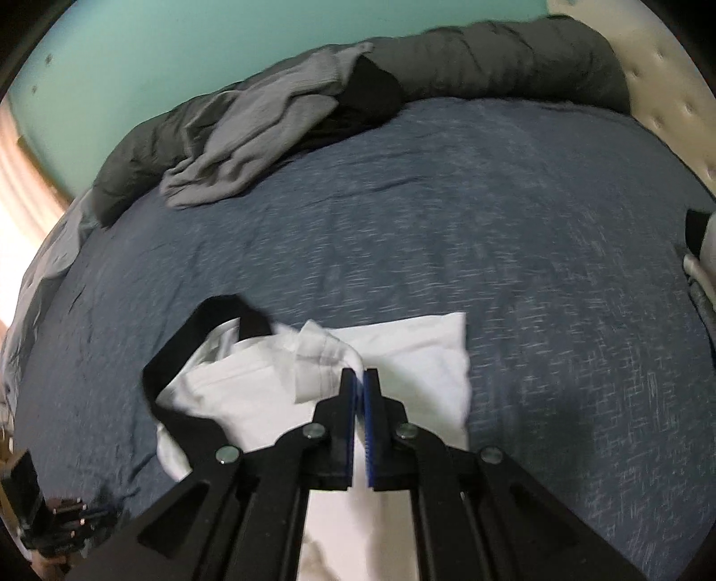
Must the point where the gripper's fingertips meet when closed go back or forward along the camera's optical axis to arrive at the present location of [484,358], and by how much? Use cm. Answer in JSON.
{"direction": "forward", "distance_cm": 4.7}

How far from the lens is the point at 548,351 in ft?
0.53

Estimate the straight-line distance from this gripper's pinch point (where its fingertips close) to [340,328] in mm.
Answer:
92

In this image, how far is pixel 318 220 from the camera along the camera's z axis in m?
0.31

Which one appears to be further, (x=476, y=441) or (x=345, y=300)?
(x=345, y=300)

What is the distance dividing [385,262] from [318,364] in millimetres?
131

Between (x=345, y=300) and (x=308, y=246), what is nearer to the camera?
(x=345, y=300)

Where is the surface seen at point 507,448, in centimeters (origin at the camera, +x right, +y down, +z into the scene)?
(9.4, 9.0, 13.8)

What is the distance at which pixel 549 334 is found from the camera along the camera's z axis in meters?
0.17

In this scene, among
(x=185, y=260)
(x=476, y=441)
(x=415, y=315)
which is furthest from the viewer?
(x=185, y=260)

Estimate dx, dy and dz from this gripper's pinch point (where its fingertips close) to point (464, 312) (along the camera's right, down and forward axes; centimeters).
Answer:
(8.0, -3.2, 7.1)

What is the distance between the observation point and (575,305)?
0.17m

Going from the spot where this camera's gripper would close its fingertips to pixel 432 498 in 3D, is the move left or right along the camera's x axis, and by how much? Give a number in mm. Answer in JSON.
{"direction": "right", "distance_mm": 17}

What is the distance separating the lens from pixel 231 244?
0.34m

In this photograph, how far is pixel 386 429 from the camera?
3.44 inches

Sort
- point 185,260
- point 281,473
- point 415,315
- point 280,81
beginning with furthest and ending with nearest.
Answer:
point 280,81 → point 185,260 → point 415,315 → point 281,473

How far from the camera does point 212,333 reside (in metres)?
0.24

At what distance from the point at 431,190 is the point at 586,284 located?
19.9 centimetres

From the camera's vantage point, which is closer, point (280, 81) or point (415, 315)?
point (415, 315)

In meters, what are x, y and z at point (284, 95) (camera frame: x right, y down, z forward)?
(-0.140, -0.403, 0.400)

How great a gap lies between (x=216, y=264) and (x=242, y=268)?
0.174ft

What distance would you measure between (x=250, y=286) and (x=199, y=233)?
0.20 meters

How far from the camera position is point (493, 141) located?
0.33 meters

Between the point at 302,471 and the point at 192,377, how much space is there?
0.653 feet

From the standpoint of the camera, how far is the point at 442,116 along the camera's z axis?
41.5cm

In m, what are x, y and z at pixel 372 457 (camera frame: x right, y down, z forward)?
(0.005, 0.046, 0.076)

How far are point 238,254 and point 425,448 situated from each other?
0.32 m
